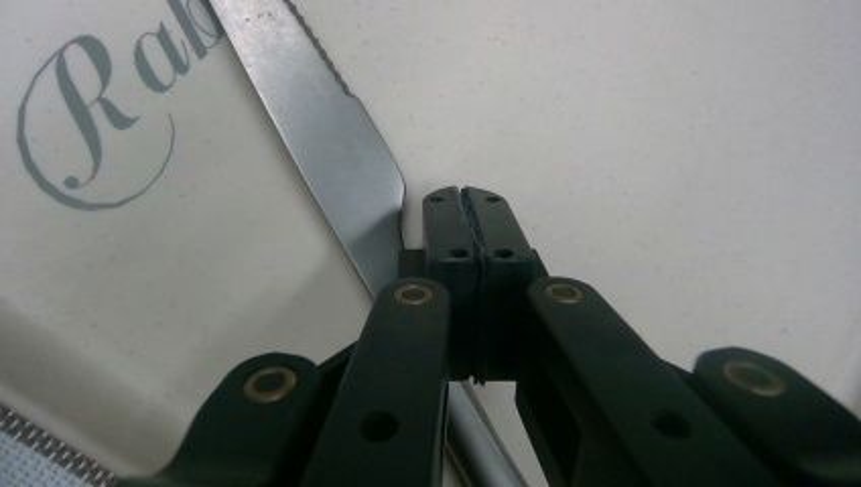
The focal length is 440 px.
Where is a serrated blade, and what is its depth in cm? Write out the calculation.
Location: (327, 128)
Edges: (289, 149), (363, 106)
Size in the image = sqrt((363 - 289)^2 + (149 - 106)^2) = 86 px
Real size: about 2.1 cm
Distance from the camera = focal length * real size / size in the image = 440 * 2.1 / 86 = 10.7 cm
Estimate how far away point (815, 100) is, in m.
0.149
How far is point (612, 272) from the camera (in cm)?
12.4
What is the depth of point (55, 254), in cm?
9.1
